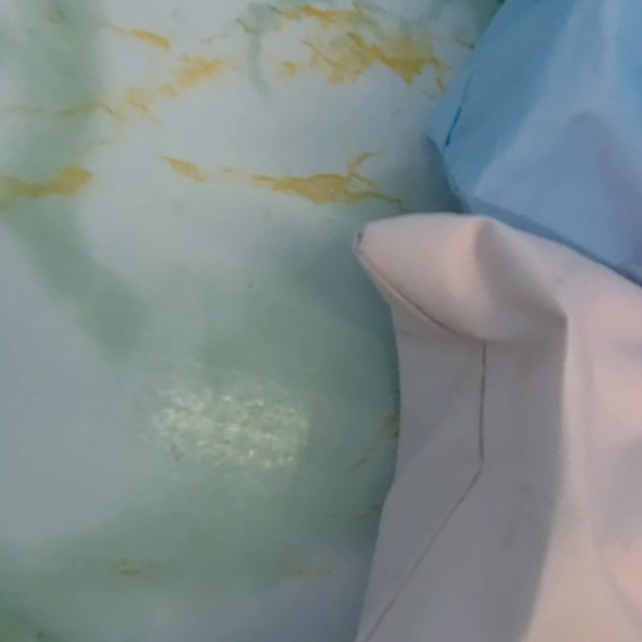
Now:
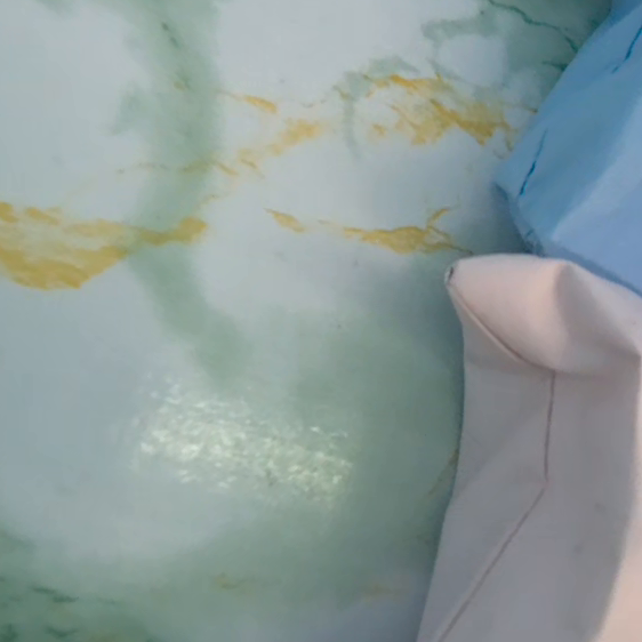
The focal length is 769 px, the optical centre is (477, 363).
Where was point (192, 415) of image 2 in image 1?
[82, 386]
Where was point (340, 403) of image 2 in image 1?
[255, 370]
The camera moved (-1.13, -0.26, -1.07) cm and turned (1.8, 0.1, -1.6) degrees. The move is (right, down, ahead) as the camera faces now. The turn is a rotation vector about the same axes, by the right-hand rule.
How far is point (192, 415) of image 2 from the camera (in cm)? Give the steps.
Same point in image 1: (82, 386)
Lens distortion: small
With the camera's turn undone = (82, 386) rotated by (-1.8, -0.1, 1.6) degrees = (79, 399)
Disparity in x = 79 - 192 = -113 px
Pixels from centre = 79 - 477 = -398 px
Depth = (focal length · move right - pixels from centre · move ahead) / disparity = (769 · (-1.13) - (-398) · (-1.07)) / (-113) = (-868.97 - 425.86) / (-113) = -1294.83 / (-113) = 11.5 cm
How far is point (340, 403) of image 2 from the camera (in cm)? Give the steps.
Same point in image 1: (255, 370)
Lens distortion: small
With the camera's turn undone = (255, 370) rotated by (-1.8, -0.1, 1.6) degrees = (253, 388)
Disparity in x = 253 - 340 = -87 px
Pixels from centre = 253 - 477 = -224 px
Depth = (focal length · move right - pixels from centre · move ahead) / disparity = (769 · (-1.13) - (-224) · (-1.07)) / (-87) = (-868.97 - 239.68) / (-87) = -1108.65 / (-87) = 12.7 cm
